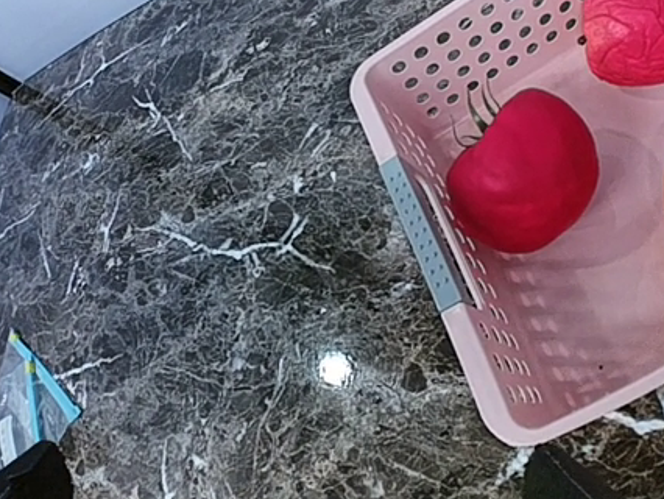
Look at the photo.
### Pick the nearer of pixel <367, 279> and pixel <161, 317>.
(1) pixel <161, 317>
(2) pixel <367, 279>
2

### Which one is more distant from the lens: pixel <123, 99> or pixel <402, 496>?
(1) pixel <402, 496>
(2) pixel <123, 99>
2

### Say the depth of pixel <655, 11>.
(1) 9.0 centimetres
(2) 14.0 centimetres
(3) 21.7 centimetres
3

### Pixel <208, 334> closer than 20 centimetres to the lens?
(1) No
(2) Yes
1

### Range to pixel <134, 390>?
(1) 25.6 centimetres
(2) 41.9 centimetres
2

